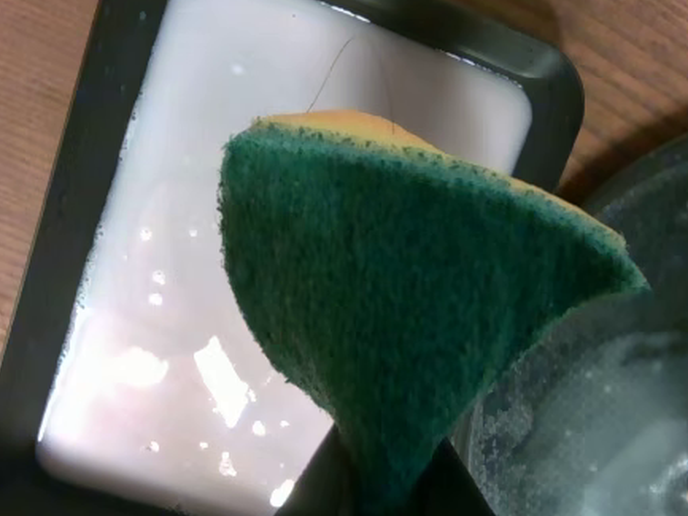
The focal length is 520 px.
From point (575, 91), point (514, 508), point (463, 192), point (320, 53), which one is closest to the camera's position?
point (463, 192)

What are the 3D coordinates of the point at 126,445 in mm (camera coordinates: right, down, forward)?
(-107, 93, 263)

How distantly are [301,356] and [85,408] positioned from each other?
8.76 inches

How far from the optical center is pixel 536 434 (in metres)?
0.263

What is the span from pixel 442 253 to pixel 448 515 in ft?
0.107

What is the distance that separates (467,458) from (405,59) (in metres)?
0.201

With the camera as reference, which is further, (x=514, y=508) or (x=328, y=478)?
(x=514, y=508)

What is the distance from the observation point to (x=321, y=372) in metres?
0.078

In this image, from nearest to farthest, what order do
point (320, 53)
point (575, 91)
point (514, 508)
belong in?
1. point (575, 91)
2. point (320, 53)
3. point (514, 508)

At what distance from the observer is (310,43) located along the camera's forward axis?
0.767ft

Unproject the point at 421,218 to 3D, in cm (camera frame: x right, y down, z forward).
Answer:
(1.1, -0.5, 6.9)

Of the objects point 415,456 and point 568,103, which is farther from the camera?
point 568,103

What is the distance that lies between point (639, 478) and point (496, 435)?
8.7 cm

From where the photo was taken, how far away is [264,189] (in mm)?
77

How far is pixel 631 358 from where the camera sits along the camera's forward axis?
257 millimetres

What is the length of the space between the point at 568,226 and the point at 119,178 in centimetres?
21.9

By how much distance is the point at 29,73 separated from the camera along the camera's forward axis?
0.781ft

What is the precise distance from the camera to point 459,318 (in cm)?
7.1

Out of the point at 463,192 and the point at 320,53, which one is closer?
the point at 463,192

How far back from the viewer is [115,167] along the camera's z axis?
0.241m

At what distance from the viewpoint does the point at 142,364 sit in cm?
25.6

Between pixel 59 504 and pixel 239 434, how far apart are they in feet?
0.290

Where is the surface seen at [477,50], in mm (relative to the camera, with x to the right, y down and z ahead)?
(60, -94, 229)
